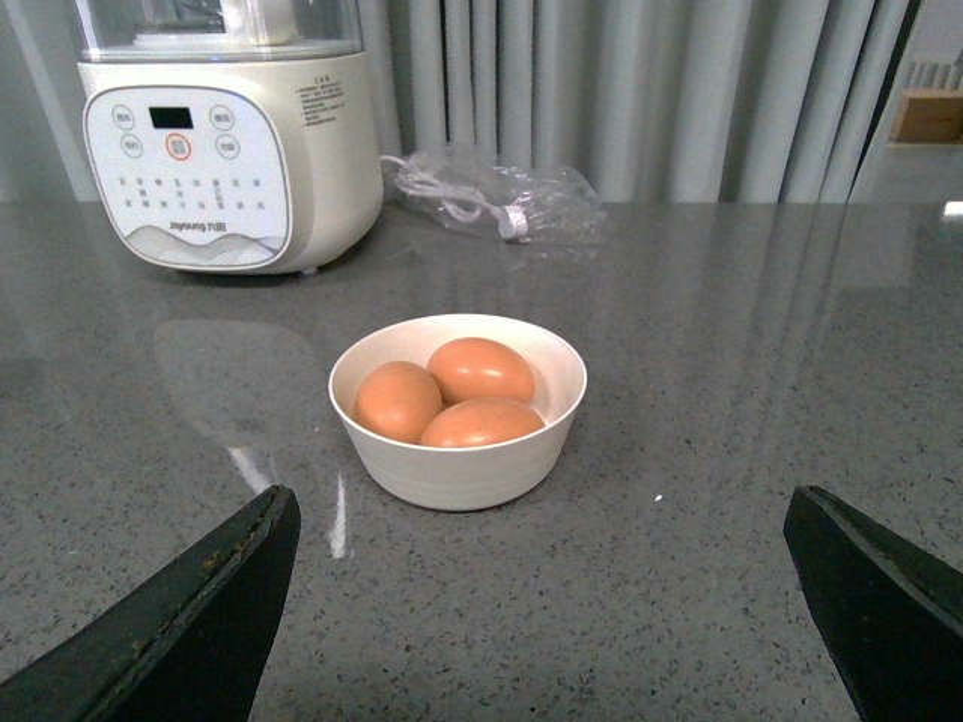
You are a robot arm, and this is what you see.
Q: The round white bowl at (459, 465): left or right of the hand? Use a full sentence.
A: From the hand's current position, the round white bowl at (459, 465) is to the left.
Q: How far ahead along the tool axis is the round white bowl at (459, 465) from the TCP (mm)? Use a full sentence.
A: Along the gripper's pointing direction, the round white bowl at (459, 465) lies ahead of the fingertips by 106 mm.
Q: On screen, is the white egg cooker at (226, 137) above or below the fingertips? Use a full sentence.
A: The white egg cooker at (226, 137) appears above the fingertips in the frame.
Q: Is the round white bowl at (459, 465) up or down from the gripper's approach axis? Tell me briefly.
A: You'd move down.
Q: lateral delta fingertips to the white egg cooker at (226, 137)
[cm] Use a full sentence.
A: In the left-right direction, the white egg cooker at (226, 137) is displaced from the claw by 18.6 cm to the left.
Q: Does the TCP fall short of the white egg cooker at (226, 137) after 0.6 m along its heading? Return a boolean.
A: False
